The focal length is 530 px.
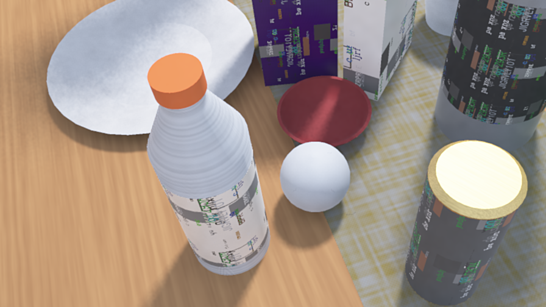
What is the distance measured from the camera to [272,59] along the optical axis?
50.4cm

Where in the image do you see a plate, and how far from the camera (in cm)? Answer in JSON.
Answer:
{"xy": [126, 50], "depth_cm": 58.1}

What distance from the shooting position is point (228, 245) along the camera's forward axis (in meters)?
0.377

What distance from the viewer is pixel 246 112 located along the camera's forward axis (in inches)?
20.30

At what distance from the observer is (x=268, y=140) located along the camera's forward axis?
49.2cm

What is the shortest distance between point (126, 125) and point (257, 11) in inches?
6.46

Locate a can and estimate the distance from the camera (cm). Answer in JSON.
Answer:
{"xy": [462, 219], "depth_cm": 28.5}

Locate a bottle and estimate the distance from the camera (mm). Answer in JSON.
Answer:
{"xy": [206, 167], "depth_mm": 307}

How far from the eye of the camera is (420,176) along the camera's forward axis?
0.452 metres

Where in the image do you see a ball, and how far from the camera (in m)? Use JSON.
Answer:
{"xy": [315, 176], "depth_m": 0.400}

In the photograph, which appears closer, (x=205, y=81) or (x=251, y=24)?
(x=205, y=81)

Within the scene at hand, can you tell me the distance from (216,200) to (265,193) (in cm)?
13.2

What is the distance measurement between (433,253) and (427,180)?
57mm

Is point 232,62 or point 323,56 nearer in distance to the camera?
point 323,56

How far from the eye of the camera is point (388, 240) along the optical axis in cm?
41.9

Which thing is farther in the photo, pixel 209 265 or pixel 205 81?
pixel 209 265

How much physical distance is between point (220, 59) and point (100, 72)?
13.0cm

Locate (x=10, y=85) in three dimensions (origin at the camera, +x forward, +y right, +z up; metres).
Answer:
(0.572, -0.283, 0.073)

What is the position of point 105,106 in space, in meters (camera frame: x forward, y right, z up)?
(0.526, -0.166, 0.046)

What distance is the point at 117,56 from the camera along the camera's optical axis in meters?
0.576

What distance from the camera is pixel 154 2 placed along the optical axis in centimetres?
61.4
